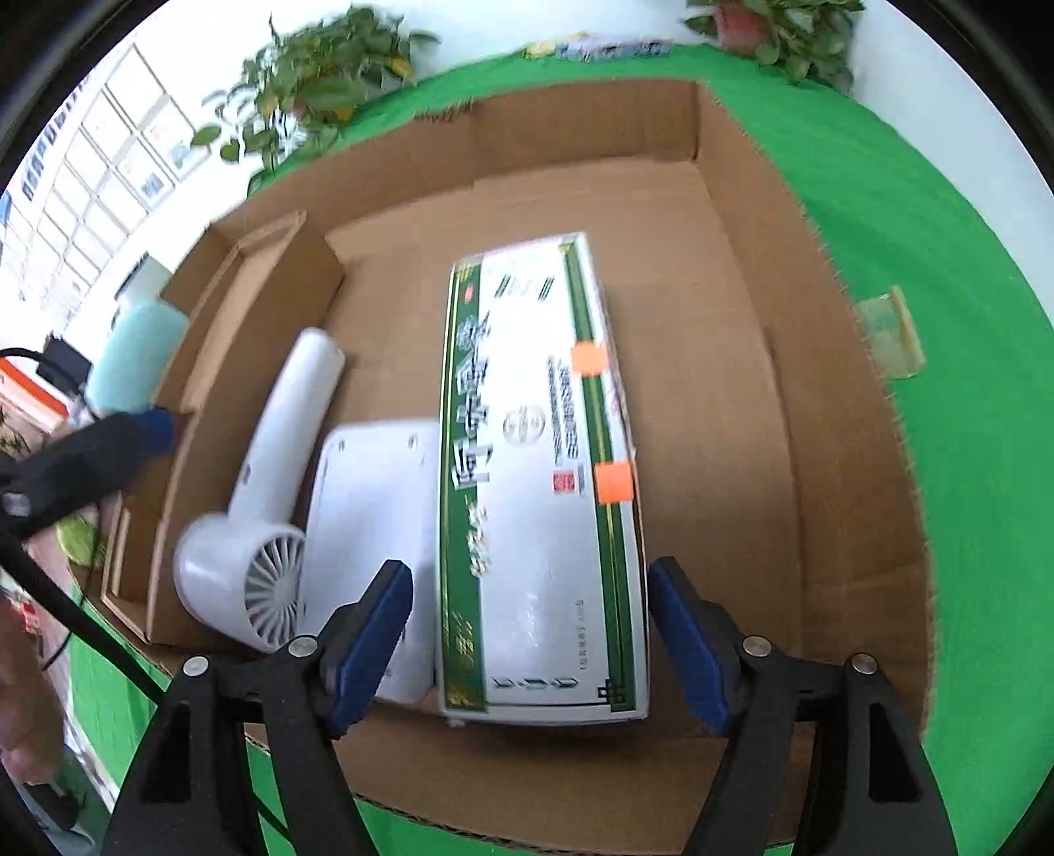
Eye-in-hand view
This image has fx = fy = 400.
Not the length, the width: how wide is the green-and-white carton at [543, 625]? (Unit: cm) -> about 5.6 centimeters
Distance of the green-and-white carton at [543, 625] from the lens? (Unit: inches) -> about 3.8 inches
